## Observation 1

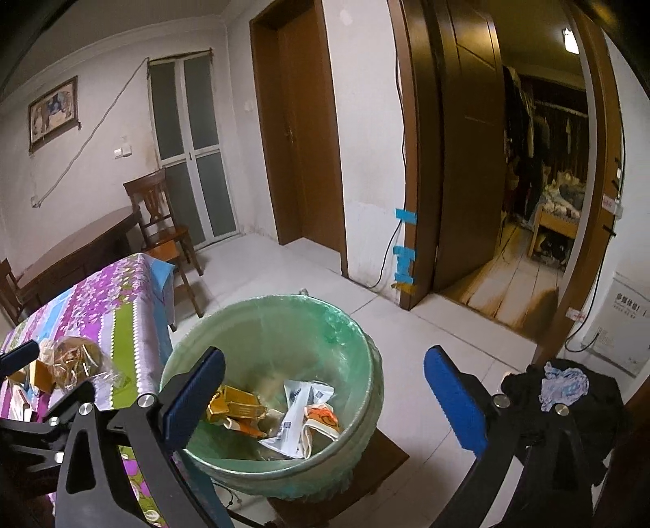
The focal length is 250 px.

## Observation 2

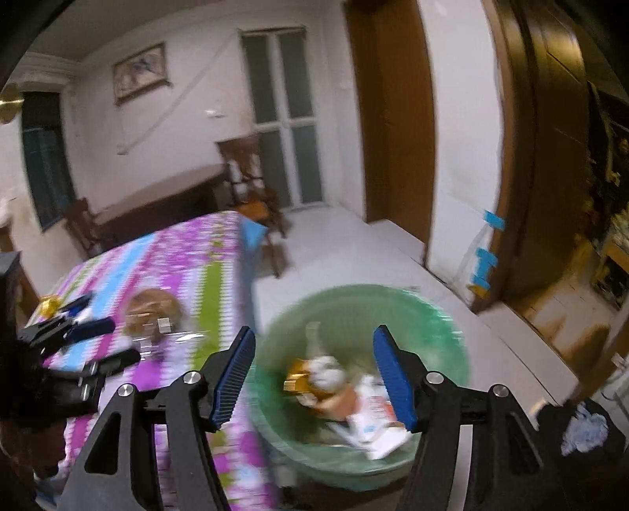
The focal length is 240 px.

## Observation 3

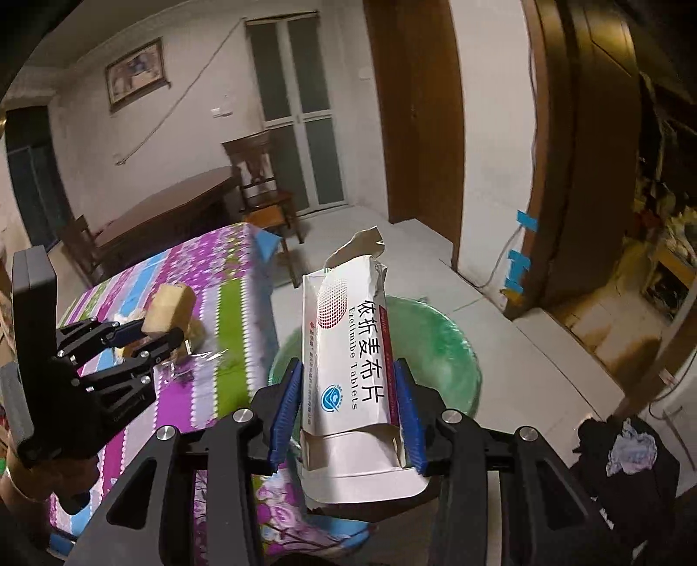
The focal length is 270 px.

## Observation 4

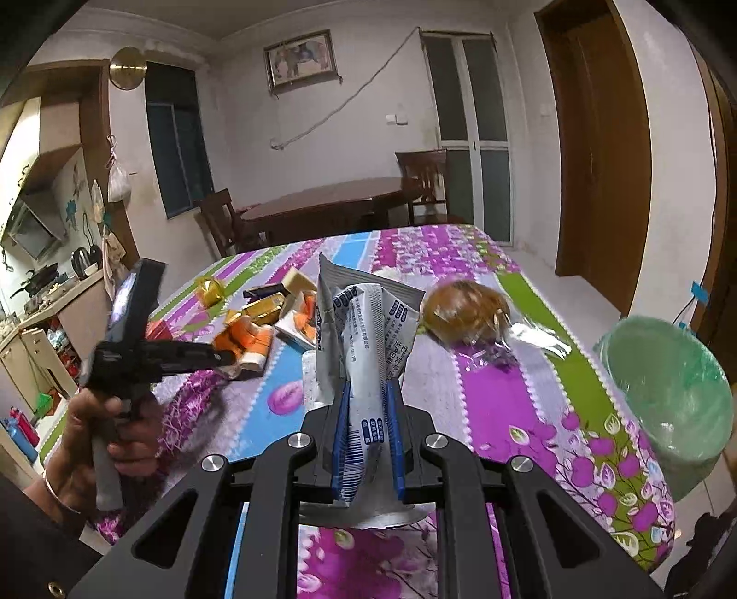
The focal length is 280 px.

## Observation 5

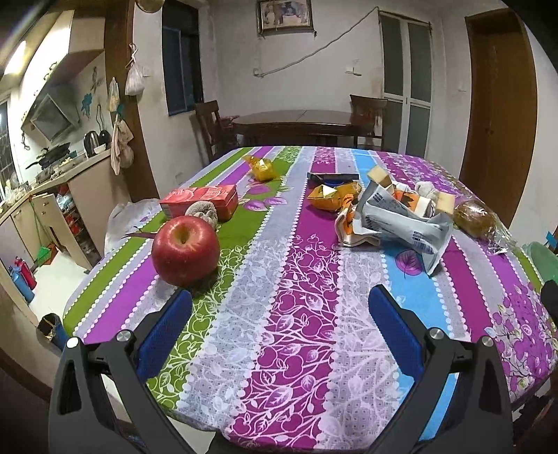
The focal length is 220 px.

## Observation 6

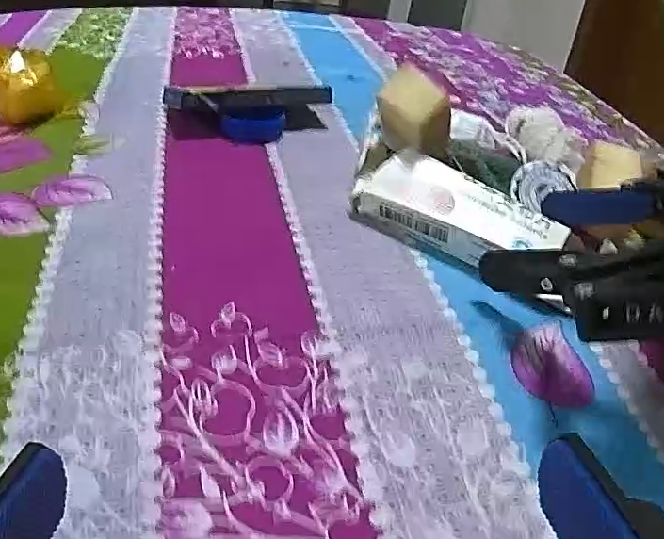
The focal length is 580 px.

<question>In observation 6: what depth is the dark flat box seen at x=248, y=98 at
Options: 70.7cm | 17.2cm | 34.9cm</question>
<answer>34.9cm</answer>
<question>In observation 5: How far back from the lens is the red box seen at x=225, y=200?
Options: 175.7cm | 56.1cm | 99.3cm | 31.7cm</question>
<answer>31.7cm</answer>
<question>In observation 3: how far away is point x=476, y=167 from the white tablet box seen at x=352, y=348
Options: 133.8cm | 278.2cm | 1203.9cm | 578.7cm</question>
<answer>133.8cm</answer>
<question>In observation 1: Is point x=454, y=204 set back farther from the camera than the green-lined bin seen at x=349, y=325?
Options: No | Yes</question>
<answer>Yes</answer>
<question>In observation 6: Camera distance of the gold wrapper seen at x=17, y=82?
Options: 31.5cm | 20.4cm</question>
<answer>31.5cm</answer>
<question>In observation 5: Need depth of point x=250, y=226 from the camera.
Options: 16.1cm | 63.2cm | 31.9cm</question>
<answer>31.9cm</answer>
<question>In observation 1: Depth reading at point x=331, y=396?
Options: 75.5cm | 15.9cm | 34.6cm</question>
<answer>34.6cm</answer>
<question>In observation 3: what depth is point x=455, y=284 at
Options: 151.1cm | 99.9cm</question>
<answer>151.1cm</answer>
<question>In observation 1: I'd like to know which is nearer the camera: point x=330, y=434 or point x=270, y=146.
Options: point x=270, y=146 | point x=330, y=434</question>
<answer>point x=330, y=434</answer>
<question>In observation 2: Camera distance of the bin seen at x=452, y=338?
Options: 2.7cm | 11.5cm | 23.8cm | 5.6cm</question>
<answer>23.8cm</answer>
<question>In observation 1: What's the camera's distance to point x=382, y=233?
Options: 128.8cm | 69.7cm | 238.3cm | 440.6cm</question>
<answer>128.8cm</answer>
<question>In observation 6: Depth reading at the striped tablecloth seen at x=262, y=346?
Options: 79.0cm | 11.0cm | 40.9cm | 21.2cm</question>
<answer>21.2cm</answer>
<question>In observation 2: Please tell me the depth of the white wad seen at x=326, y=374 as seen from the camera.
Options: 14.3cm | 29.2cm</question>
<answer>29.2cm</answer>
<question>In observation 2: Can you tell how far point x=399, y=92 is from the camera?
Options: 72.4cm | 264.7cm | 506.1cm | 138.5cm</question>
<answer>138.5cm</answer>
